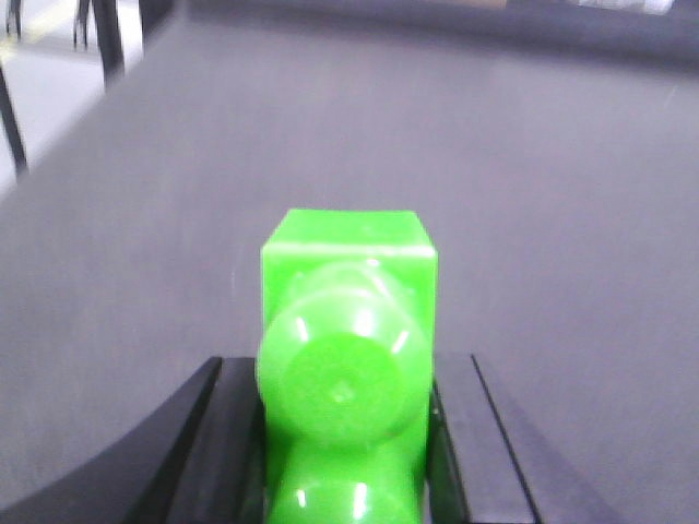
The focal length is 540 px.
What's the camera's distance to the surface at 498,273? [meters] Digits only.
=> 0.467
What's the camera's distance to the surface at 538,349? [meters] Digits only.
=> 0.404
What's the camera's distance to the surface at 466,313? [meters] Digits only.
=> 0.423
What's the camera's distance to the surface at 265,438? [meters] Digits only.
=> 0.097
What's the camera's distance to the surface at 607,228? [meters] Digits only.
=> 0.535
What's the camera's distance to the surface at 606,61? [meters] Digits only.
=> 0.888
